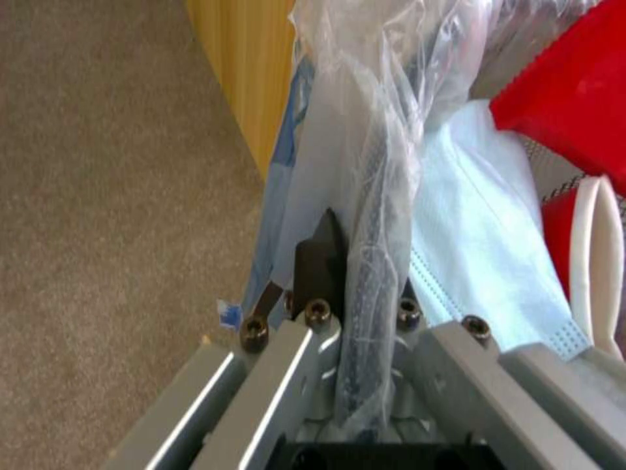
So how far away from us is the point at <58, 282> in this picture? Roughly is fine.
In camera coordinates, the point at <58, 282> has a depth of 41 cm.

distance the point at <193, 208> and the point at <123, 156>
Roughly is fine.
The vector from the point at <193, 208> to the point at <123, 156> has a length of 13 cm.

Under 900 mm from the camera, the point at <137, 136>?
yes

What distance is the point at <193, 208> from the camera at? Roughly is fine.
From the lens, the point at <193, 208> is about 49 cm away.

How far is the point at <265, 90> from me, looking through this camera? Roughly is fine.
Looking through the camera, the point at <265, 90> is about 43 cm away.

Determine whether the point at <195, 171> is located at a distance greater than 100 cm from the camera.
no

